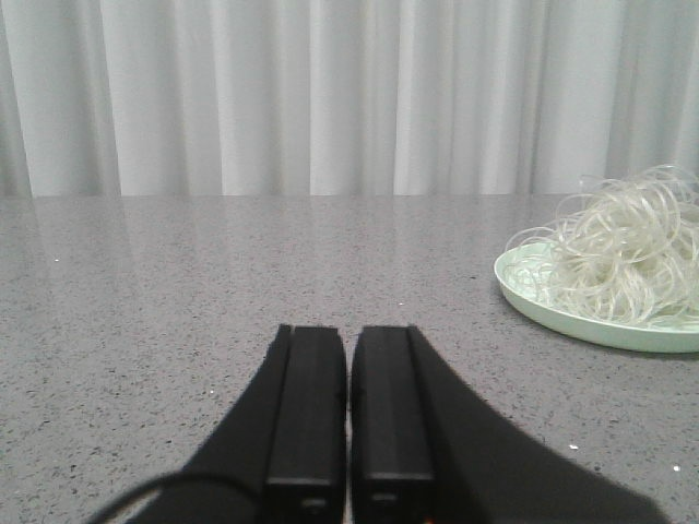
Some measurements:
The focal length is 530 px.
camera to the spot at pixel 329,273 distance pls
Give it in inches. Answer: 19.3 inches or so.
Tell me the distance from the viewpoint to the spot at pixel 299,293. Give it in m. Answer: 0.446 metres or so.
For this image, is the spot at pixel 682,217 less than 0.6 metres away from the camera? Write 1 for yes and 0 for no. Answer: 1
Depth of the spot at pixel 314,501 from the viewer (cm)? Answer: Close to 7.2 centimetres.
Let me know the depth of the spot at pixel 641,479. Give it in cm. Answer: 23.9 centimetres or so.
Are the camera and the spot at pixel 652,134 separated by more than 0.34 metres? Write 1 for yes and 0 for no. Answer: 1
